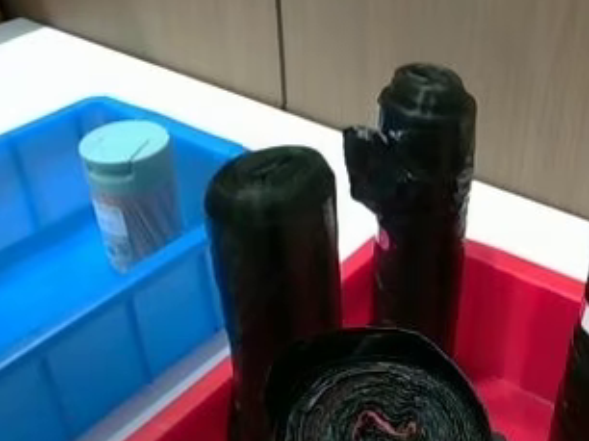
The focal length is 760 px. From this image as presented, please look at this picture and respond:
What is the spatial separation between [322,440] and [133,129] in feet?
1.067

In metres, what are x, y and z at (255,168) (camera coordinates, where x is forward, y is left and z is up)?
(0.239, 0.012, 0.016)

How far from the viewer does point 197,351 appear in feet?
1.338

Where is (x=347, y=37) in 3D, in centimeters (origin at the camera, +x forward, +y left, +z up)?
(56.3, -4.0, 13.6)

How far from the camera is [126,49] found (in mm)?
752

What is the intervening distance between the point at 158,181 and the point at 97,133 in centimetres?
4.6

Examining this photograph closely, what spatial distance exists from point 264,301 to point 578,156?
0.317 metres

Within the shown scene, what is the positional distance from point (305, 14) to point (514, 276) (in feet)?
1.035

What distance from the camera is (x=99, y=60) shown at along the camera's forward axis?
74.3 centimetres

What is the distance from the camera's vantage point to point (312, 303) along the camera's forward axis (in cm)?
24.4

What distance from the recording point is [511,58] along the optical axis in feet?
1.575

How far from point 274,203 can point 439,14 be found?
322 millimetres

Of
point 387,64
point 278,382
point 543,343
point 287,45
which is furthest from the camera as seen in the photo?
point 287,45

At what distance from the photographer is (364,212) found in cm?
51.6

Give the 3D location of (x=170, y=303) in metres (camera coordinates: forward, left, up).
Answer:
(0.377, 0.060, -0.041)

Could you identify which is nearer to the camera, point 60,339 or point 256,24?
point 60,339

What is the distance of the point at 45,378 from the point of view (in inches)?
13.01

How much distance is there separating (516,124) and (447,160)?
0.228 meters

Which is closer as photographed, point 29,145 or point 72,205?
point 29,145

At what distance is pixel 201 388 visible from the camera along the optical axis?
292 mm

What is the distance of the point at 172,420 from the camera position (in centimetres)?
27.8

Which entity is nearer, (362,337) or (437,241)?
(362,337)

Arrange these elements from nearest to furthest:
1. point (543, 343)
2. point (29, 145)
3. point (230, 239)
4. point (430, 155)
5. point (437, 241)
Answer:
point (230, 239) → point (430, 155) → point (437, 241) → point (543, 343) → point (29, 145)
